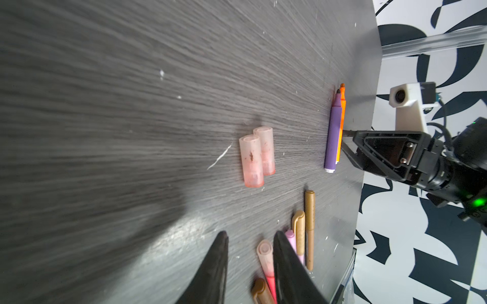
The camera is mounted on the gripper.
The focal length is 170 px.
<question>How far must I translate sideways so my jaws align with the translucent pinkish plastic pen cap seen at (251, 152)? In millimeters, please.</question>
<answer>Right by 2 millimeters.</answer>
<question>lateral/vertical alignment correction for the orange pen seen at (342, 86)
In millimeters, please.</question>
<answer>Right by 153 millimeters, then up by 44 millimeters.</answer>
<question>Find which of the purple pen seen at (335, 115) and the pale pinkish pen cap seen at (264, 248) is closer to the robot's fingertips.</question>
<answer>The pale pinkish pen cap.</answer>
<question>Estimate depth: the orange pen seen at (342, 86). In millimeters, please.</question>
<answer>~275 millimeters.</answer>
<question>What distance along the pointing axis separates the jaws from the translucent pinkish plastic pen cap seen at (251, 152)? In millimeters, please.</question>
<answer>~45 millimeters.</answer>
<question>Give the vertical distance between the gripper's pointing direction and the translucent pinkish plastic pen cap seen at (251, 152) in the hand-mounted camera view. In millimeters, please.</question>
<answer>Up by 29 millimeters.</answer>
